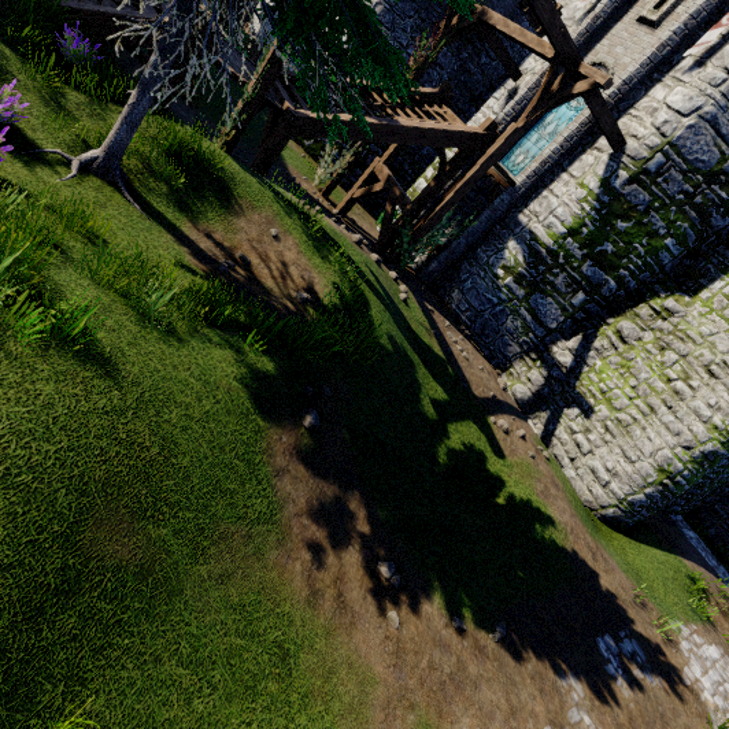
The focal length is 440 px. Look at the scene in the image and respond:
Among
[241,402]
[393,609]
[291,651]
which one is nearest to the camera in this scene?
[291,651]

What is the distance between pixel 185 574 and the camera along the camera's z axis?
13.5 feet

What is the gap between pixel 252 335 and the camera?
20.2 feet

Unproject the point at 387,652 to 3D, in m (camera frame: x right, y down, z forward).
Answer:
(0.27, 3.60, 5.47)

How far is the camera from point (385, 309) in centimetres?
1069

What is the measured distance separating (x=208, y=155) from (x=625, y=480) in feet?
44.2

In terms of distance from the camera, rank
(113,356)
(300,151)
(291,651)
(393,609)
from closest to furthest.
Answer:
1. (113,356)
2. (291,651)
3. (393,609)
4. (300,151)

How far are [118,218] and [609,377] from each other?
14307mm

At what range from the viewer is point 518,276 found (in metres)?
15.2

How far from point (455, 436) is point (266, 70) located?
893 centimetres

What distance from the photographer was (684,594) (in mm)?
12716

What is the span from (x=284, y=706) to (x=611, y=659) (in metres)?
7.17

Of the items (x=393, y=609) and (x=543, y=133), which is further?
(x=543, y=133)

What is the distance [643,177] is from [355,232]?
9.18 metres

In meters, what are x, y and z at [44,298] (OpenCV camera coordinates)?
(-2.90, -0.60, 3.79)

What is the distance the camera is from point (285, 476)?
5691mm

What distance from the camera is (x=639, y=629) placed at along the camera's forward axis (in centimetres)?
973

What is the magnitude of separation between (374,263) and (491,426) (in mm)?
5305

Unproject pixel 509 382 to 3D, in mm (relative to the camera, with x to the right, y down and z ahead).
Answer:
(5145, 673, 16155)

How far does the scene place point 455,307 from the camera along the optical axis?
1629cm

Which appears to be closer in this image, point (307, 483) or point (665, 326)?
point (307, 483)

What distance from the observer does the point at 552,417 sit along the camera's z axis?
49.2 feet

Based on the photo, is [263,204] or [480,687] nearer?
[480,687]
